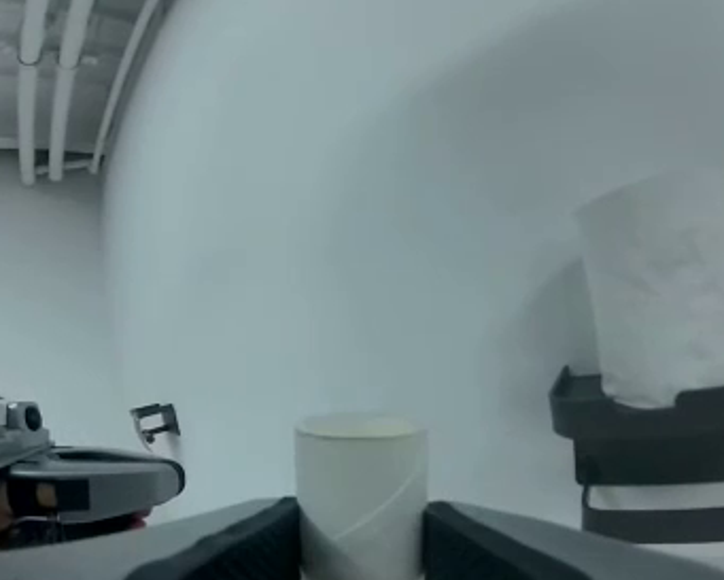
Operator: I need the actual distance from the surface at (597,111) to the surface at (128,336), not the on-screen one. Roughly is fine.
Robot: 1.55 meters
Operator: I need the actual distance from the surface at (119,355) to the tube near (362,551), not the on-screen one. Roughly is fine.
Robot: 1.79 meters
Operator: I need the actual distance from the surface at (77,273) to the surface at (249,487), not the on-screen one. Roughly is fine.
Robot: 1.95 meters
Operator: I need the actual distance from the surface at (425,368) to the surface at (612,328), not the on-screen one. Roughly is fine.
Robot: 0.17 meters
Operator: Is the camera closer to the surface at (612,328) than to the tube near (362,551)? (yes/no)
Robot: no
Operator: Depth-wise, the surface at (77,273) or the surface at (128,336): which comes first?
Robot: the surface at (128,336)
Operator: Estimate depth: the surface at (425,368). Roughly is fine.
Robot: 0.28 meters
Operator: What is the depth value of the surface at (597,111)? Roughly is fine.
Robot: 0.19 meters
